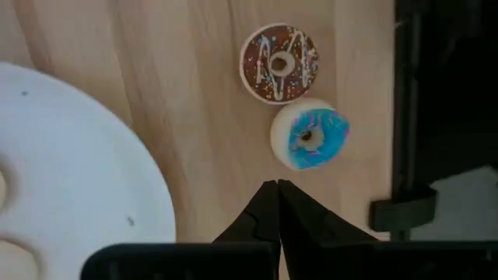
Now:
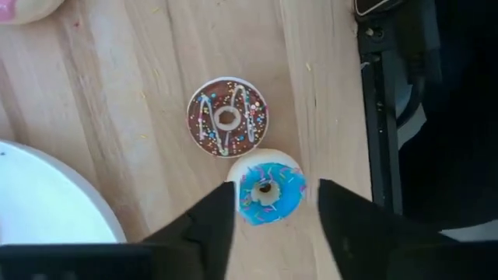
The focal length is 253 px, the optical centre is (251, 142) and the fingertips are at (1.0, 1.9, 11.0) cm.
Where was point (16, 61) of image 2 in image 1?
out of view
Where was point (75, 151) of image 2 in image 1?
[110, 94]
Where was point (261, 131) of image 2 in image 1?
[313, 77]
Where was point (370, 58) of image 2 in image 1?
[403, 19]
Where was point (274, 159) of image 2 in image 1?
[321, 106]
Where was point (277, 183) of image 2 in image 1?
[321, 130]
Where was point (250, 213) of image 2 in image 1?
[297, 157]
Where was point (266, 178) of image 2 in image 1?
[314, 123]
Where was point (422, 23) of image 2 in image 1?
out of view
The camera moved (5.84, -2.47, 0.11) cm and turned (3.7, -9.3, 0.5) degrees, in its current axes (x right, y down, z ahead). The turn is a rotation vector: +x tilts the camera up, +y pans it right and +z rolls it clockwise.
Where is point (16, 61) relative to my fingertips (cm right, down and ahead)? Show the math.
In image 1: out of view, so can't triangulate
Depth by eye: about 15.9 cm
Right of the camera: about -14.9 cm
Down from the camera: about -5.2 cm
From the fingertips = (right, down, depth) - fingertips = (-14.9, -5.2, 15.9) - (1.0, 1.9, 11.0) = (-15.9, -7.1, 4.9) cm
Between the fingers? no
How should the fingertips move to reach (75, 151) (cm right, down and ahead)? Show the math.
In image 1: (110, 94)
Lens distortion: small
Without the rotation = (110, 94) rotated by (-3.7, 9.3, -0.5) degrees = (160, 115)
Shift in x = 160 - 75 = 85 px
Pixels from centre = 160 - 251 = -91 px
Depth = (focal length * move right - pixels from centre * move ahead) / shift = (253 * 5.84 - (-91) * 0.11) / 85 = (1477.52 - (-10.01)) / 85 = 1487.53 / 85 = 17.5 cm
Right of the camera = (x - centre x) * depth / focal length = (75 - 251) * 17.5 / 253 = -12.2 cm
Down from the camera = (y - centre y) * depth / focal length = (151 - 142) * 17.5 / 253 = 0.6 cm
From the fingertips = (right, down, depth) - fingertips = (-12.2, 0.6, 17.5) - (1.0, 1.9, 11.0) = (-13.2, -1.3, 6.5) cm
Between the fingers? no
